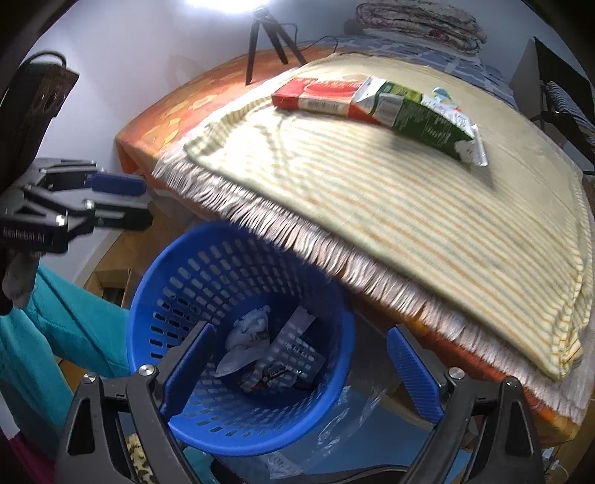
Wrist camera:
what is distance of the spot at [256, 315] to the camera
432 millimeters.

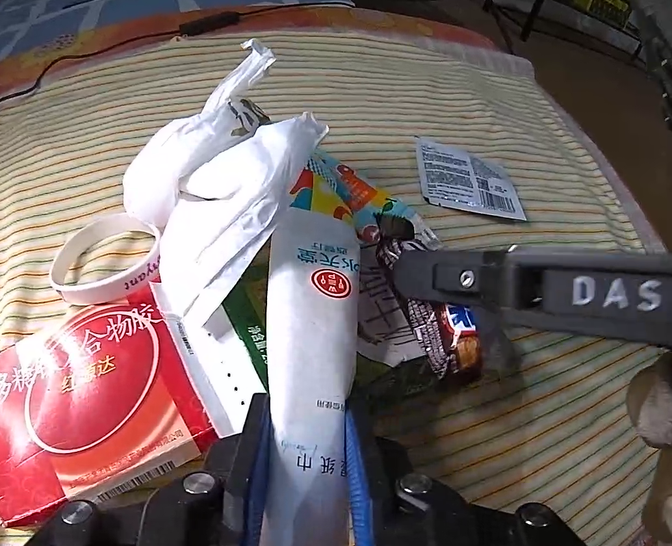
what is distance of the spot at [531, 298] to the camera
86 millimeters.

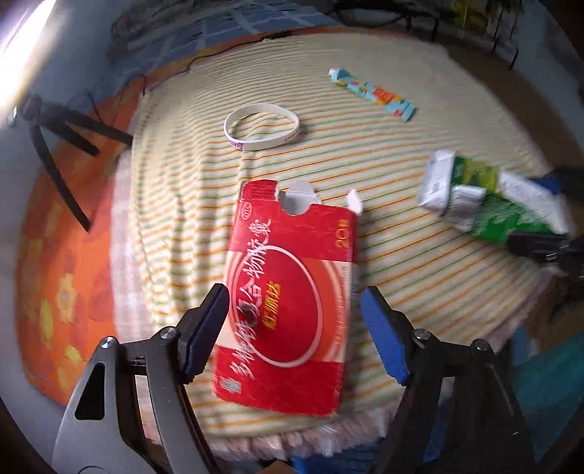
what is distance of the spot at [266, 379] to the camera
107 millimeters.

